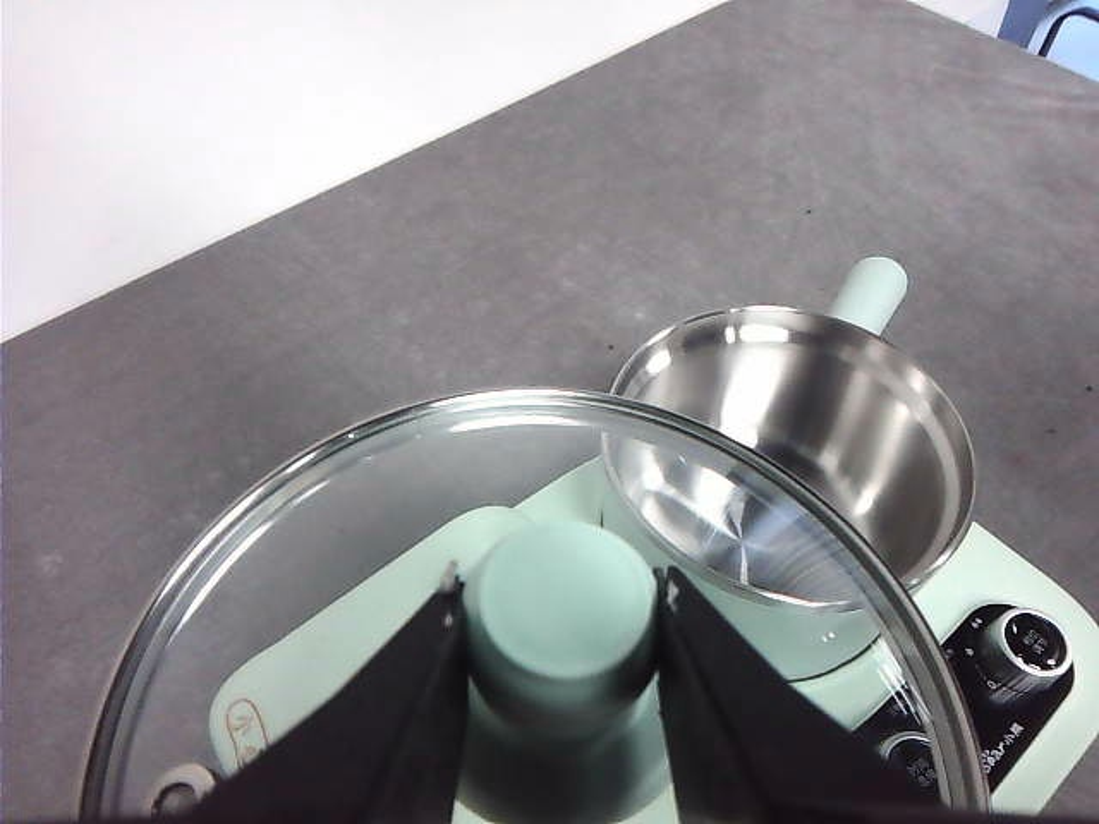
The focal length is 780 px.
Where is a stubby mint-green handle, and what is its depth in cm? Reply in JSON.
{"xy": [876, 284], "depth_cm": 42.7}
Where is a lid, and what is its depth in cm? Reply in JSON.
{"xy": [311, 570], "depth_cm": 16.4}
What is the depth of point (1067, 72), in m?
0.77
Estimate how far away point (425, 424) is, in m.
0.18
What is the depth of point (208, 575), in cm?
15.5
